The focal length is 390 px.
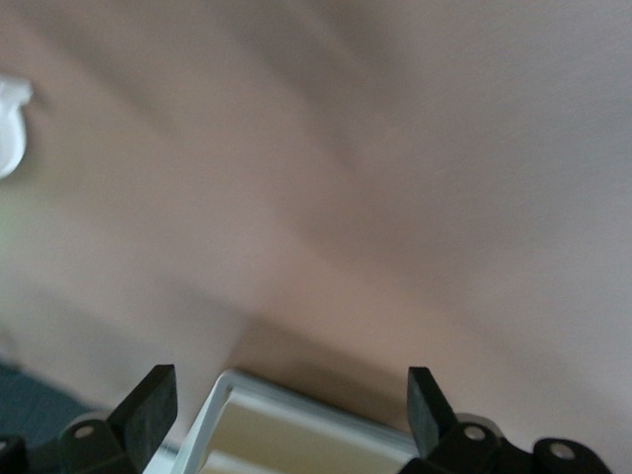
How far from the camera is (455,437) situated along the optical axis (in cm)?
10.3

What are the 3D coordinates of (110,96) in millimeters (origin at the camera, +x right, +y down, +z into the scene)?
(-114, -78, 216)

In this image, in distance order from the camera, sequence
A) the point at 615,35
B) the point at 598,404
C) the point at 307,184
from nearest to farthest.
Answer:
1. the point at 615,35
2. the point at 307,184
3. the point at 598,404

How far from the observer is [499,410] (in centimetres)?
37.1

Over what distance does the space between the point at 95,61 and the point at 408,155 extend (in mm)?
170

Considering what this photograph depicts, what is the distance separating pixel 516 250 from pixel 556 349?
11.1 centimetres

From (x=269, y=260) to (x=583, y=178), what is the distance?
197mm

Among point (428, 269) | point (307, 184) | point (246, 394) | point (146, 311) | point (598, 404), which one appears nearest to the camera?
point (307, 184)

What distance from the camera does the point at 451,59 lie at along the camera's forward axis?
16.4 centimetres

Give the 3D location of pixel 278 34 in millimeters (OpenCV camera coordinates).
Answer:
(-17, -89, 173)

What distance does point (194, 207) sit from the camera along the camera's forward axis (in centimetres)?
26.5

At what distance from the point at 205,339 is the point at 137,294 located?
0.275 feet

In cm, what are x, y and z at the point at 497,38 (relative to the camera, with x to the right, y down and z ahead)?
(7.2, -7.9, 15.5)

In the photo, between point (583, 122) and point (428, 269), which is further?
point (428, 269)

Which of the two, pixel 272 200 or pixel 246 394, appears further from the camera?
pixel 246 394

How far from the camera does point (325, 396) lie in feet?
1.444

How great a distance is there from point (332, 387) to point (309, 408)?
0.173 ft

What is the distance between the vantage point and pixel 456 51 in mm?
161

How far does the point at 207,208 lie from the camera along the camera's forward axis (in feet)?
0.863

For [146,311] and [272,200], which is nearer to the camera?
[272,200]

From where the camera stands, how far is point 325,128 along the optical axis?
201 millimetres

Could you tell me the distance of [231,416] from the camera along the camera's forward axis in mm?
424

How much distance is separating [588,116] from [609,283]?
0.115 m
